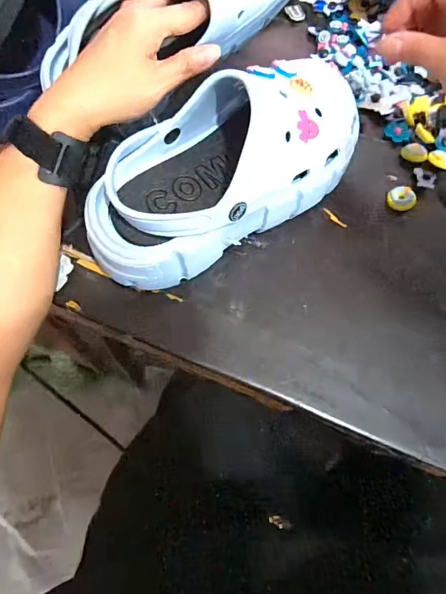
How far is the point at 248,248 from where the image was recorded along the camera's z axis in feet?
1.15

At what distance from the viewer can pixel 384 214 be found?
14.69 inches

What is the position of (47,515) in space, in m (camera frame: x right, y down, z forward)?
(-0.409, 0.482, 1.046)

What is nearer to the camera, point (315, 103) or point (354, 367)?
point (315, 103)

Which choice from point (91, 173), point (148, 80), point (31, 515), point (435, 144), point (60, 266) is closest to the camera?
point (148, 80)

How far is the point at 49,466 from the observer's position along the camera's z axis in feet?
3.48

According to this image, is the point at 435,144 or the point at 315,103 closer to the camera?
the point at 315,103

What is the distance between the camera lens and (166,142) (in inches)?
11.71

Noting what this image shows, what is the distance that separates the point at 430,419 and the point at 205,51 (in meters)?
0.32

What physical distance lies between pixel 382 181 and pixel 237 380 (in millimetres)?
231

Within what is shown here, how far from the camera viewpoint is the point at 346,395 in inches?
13.05

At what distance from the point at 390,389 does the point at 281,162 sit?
19.2 cm

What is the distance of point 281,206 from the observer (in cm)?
31.7

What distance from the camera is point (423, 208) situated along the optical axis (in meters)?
0.37

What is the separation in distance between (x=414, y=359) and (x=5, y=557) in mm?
1031

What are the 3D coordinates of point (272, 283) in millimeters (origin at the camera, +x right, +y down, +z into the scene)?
(40, -17, 345)

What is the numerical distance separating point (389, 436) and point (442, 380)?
6.2 cm

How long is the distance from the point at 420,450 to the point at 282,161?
22.7cm

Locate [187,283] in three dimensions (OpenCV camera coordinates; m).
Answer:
(-0.030, -0.016, 0.337)

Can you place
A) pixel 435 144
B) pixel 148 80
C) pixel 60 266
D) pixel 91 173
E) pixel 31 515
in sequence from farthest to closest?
1. pixel 31 515
2. pixel 435 144
3. pixel 60 266
4. pixel 91 173
5. pixel 148 80

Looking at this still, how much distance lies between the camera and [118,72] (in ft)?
0.83

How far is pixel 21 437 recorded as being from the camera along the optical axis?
3.402ft

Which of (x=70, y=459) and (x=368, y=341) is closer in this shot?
(x=368, y=341)
